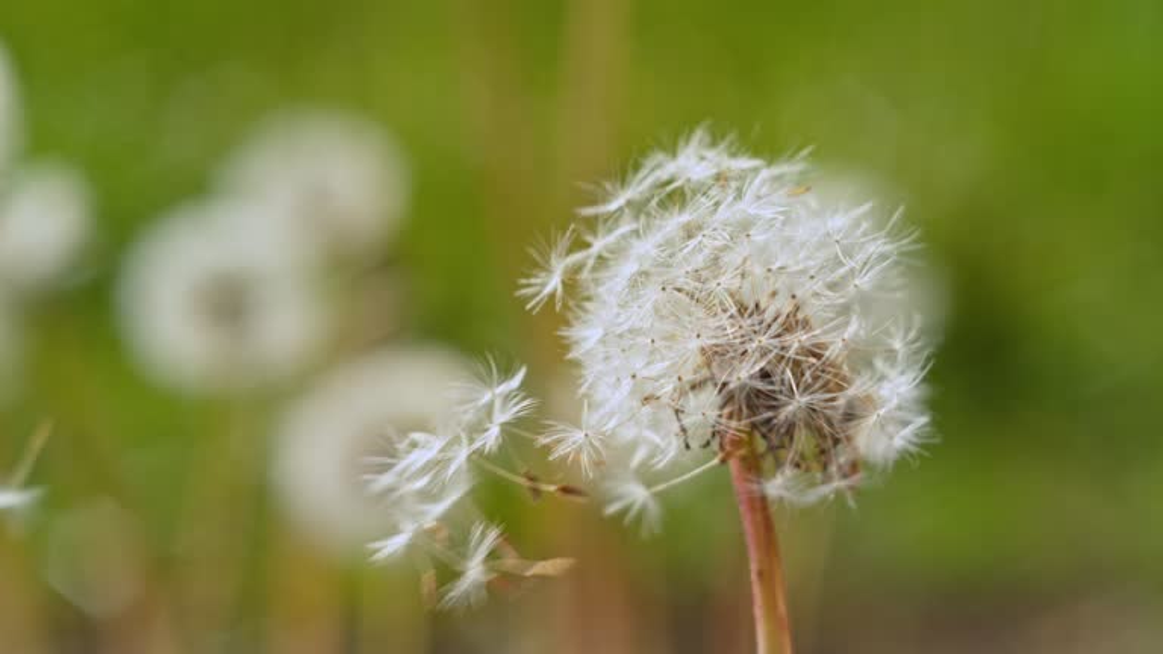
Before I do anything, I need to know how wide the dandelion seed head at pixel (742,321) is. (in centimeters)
~4.2 centimeters
